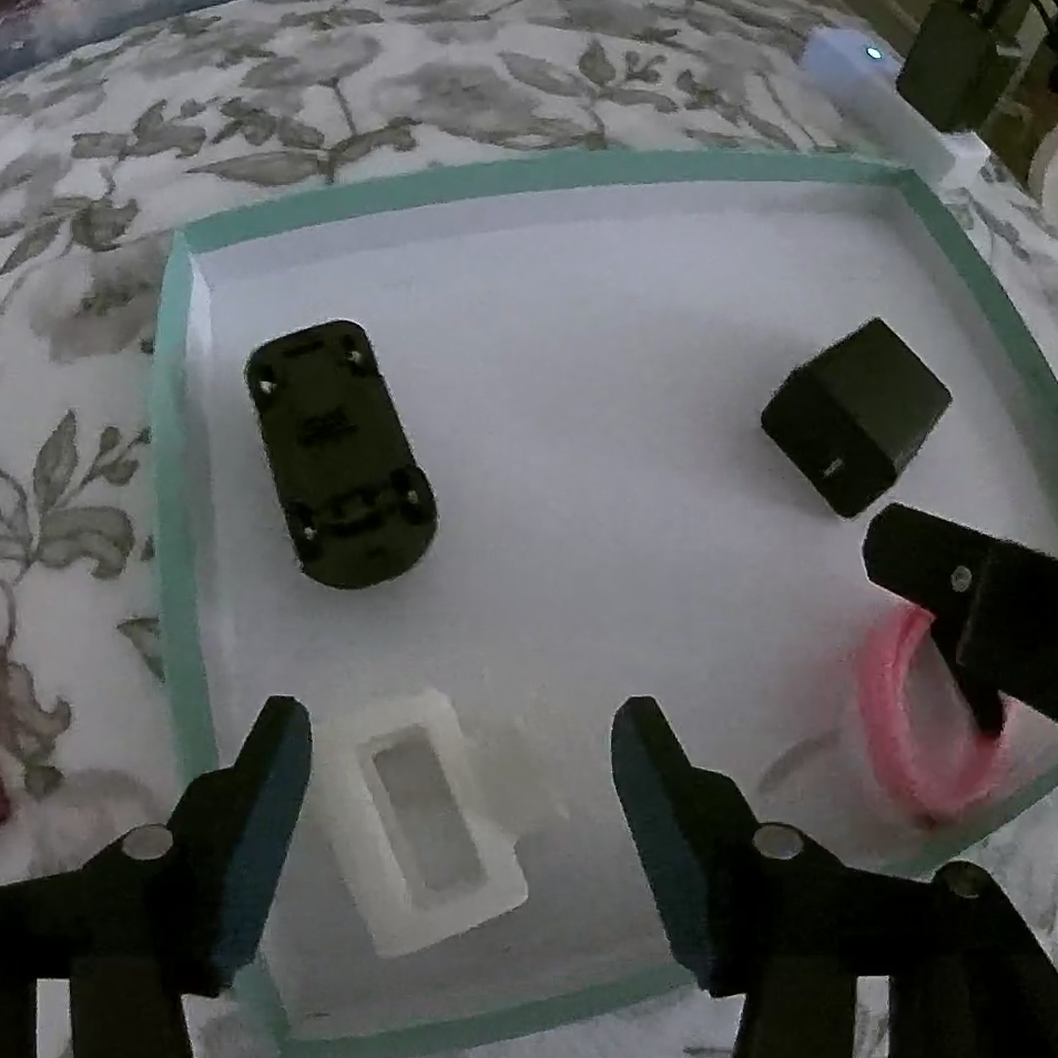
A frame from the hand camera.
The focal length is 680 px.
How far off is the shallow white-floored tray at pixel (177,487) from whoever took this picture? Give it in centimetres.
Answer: 16.8cm
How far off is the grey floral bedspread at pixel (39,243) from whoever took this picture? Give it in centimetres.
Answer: 23.1cm
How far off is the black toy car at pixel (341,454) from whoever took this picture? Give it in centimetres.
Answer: 16.2cm
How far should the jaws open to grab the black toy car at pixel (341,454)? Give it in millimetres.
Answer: 34mm
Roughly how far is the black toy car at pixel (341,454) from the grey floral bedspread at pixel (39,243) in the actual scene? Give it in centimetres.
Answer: 19.5cm
